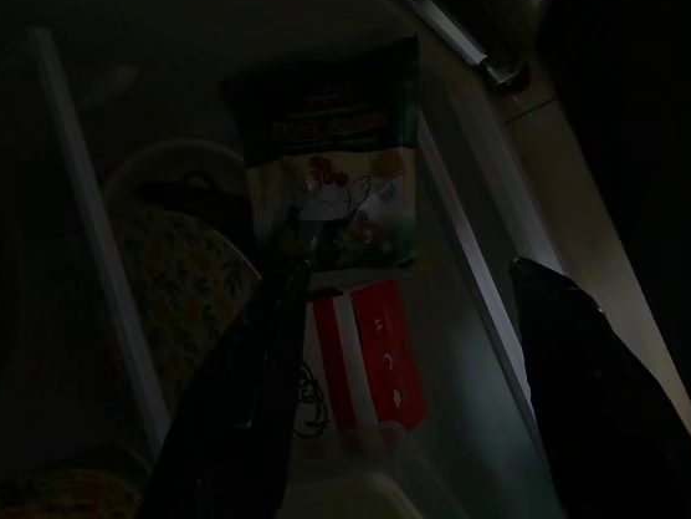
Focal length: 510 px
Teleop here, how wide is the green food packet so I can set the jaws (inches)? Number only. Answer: 4.5
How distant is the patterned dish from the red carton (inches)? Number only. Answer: 4.8
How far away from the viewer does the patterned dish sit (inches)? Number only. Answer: 12.4
